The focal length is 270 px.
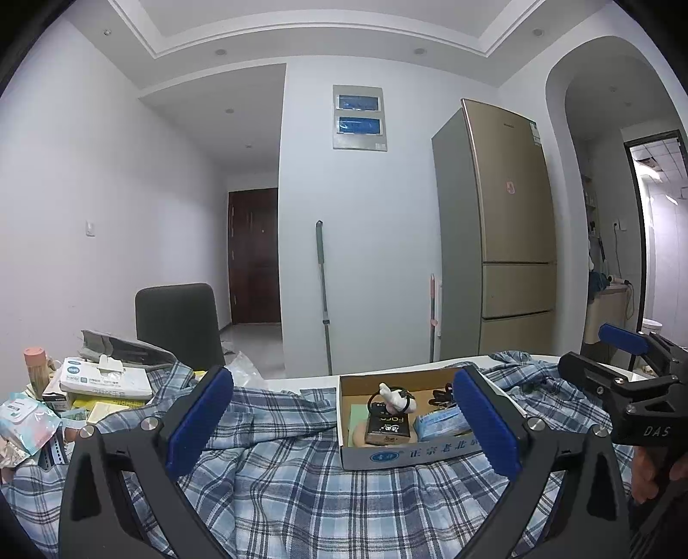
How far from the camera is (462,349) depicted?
125.6cm

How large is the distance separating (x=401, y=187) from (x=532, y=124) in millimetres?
927

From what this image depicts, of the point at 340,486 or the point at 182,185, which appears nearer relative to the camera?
the point at 340,486

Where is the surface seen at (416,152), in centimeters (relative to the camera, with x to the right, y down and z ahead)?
(45.0, -85.9, 144.3)

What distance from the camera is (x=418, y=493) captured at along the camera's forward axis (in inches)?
7.76

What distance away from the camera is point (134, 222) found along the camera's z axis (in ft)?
5.100

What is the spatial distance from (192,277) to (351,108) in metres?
2.433

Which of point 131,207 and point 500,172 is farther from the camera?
point 131,207

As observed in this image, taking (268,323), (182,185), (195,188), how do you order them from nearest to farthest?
(182,185), (195,188), (268,323)

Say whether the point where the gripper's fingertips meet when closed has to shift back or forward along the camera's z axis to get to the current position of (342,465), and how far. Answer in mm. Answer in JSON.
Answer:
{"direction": "forward", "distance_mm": 115}

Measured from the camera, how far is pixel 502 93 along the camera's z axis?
1420mm

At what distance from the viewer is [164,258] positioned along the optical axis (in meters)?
2.084

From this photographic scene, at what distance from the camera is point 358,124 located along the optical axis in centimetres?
139.5

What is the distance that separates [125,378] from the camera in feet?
1.007

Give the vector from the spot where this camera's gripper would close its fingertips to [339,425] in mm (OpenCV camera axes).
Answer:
(-5, 124, 152)

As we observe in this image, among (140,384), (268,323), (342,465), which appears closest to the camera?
(342,465)

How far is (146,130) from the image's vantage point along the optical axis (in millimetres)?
1463

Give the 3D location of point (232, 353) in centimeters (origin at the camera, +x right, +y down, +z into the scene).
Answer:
(-123.4, 70.0, 269.6)

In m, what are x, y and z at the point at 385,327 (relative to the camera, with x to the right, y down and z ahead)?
(0.245, 0.217, 1.515)

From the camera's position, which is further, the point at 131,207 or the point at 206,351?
the point at 131,207

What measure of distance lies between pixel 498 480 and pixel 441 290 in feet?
4.627

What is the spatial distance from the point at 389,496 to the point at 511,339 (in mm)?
1162

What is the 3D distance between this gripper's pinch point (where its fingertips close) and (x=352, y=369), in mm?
1450

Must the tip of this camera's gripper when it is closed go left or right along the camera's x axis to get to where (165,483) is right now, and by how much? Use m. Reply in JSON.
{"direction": "left", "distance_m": 0.044}

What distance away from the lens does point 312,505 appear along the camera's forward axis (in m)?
0.193

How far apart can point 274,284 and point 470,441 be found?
3.957 m

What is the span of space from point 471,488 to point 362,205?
1432 millimetres
